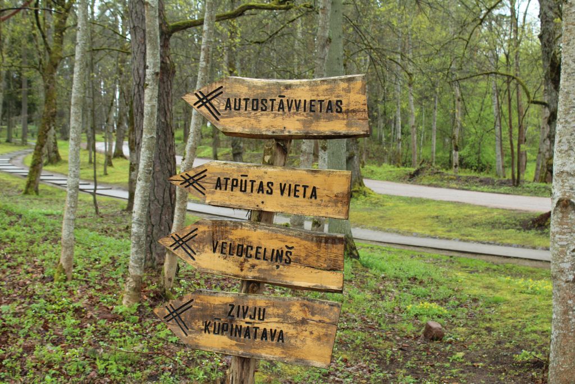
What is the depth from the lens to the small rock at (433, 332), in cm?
634.4
